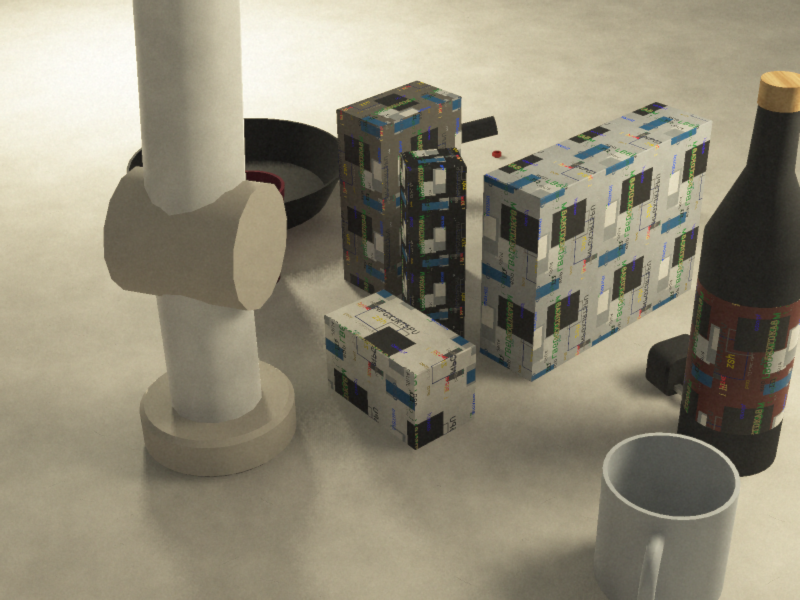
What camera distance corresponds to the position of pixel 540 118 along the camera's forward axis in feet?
4.874

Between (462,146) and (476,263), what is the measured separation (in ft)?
0.933

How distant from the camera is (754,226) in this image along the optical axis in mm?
792

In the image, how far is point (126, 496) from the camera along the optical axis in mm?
882

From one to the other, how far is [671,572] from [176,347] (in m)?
0.385

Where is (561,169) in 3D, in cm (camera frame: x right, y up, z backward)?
(13.0, 10.5, -95.2)

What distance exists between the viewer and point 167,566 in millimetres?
818

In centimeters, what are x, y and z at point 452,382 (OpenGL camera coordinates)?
(4.1, -6.4, -91.8)

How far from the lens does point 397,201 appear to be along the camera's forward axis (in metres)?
1.072

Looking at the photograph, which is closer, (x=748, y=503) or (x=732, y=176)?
(x=748, y=503)

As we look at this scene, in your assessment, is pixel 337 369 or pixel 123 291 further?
pixel 123 291

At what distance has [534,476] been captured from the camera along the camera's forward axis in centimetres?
89.4

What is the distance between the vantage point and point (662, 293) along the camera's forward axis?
1090mm

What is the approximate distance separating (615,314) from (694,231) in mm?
117

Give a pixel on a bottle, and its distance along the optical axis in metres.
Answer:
(749,294), 0.808 metres

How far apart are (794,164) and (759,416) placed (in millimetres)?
191

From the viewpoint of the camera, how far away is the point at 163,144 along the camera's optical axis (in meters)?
0.795

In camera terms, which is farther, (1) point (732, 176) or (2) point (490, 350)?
(1) point (732, 176)
